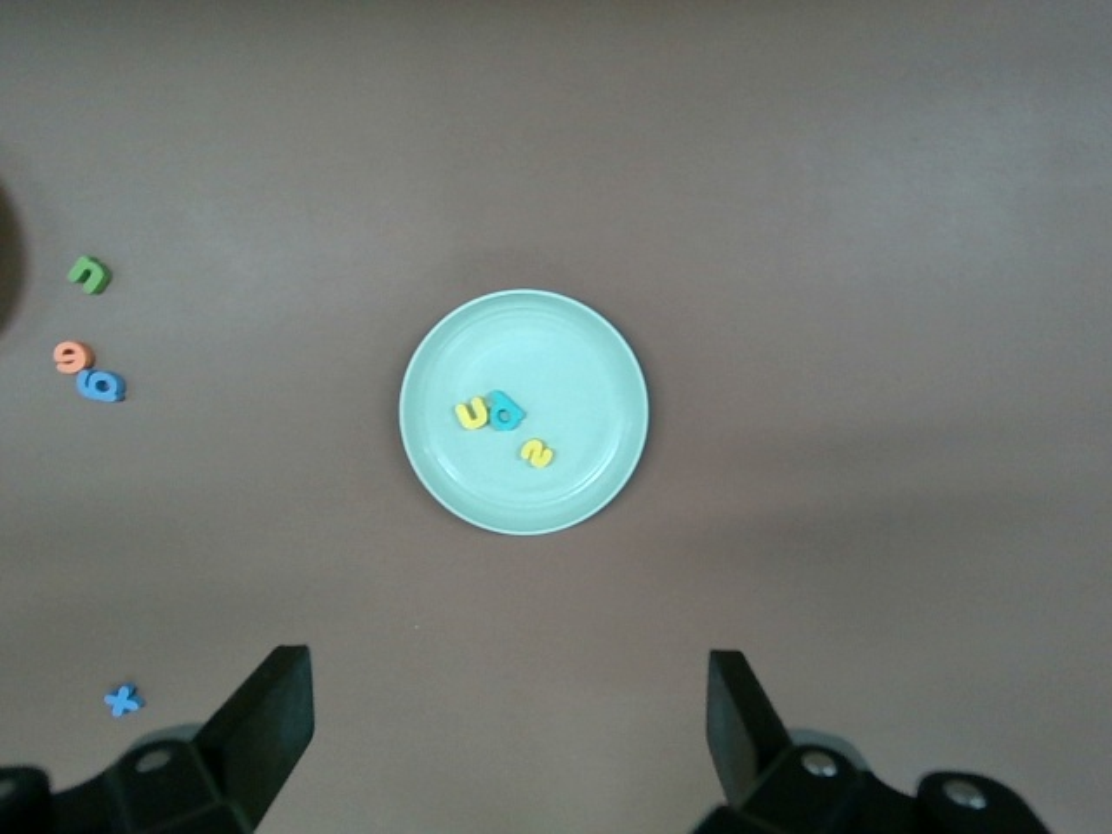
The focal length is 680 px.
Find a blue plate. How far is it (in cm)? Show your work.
Pixel: (534, 346)
Edge pixels: (400, 412), (647, 412)
Span in the image = 647 - 400 = 247 px
True span ≈ 19.8 cm
Distance from the camera = focal length × true span / span in the image = 680 × 19.8 / 247 = 54.5 cm
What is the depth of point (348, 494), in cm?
57.4
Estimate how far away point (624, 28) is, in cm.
51.9
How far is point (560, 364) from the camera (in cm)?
55.0
